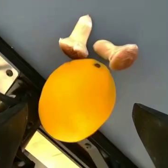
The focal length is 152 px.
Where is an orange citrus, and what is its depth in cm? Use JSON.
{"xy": [78, 100], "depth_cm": 11.7}
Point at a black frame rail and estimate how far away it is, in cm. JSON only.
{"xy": [10, 52], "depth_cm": 19.4}
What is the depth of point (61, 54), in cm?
17.6
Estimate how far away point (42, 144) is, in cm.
28.7
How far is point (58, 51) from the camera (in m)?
0.175
